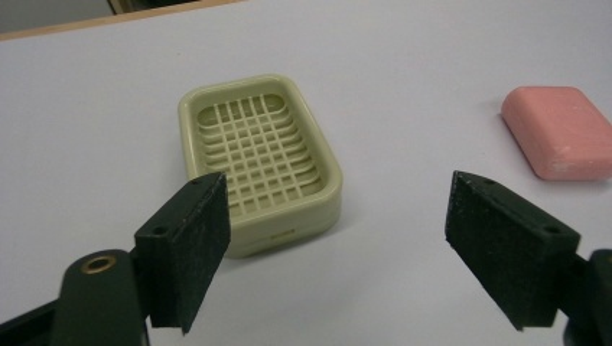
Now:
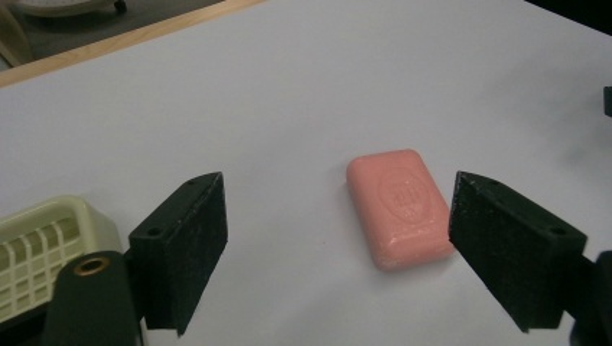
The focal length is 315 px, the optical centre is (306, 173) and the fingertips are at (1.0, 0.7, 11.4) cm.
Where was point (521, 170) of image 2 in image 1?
out of view
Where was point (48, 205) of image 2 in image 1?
[266, 78]
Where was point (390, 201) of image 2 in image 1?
[559, 119]
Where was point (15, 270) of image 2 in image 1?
[223, 126]
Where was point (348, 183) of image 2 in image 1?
[503, 112]
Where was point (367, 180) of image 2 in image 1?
[533, 103]
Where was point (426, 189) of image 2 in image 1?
[593, 115]
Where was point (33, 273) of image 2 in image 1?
[237, 129]
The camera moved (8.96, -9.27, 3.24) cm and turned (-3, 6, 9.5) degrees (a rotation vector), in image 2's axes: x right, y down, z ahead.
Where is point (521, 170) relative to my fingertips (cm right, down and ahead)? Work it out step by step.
Same point in image 1: out of view, so can't triangulate
Depth: about 24.2 cm
Right of the camera: about 16.8 cm
Down from the camera: about -0.2 cm
From the fingertips = (right, down, depth) - fingertips = (16.8, -0.2, 24.2) - (1.0, 0.7, 11.4) = (15.8, -0.9, 12.8) cm
Is that point where the fingertips would close? no
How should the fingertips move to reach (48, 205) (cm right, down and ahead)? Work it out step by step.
Same point in image 1: (266, 78)
Lens distortion: small
With the camera's turn undone = (266, 78) rotated by (3, -6, -9.5) degrees = (214, 69)
Parallax in x = 214 - 48 = 166 px
Pixels from centre = 214 - 306 = -92 px
Depth = (focal length * move right - pixels from centre * move ahead) / parallax = (315 * 8.96 - (-92) * 3.24) / 166 = (2822.4 - (-298.08)) / 166 = 3120.48 / 166 = 18.8 cm
Right of the camera: about -15.6 cm
Down from the camera: about 1.9 cm
From the fingertips = (right, down, depth) - fingertips = (-15.6, 1.9, 18.8) - (1.0, 0.7, 11.4) = (-16.6, 1.2, 7.4) cm
Is that point where the fingertips would close? no
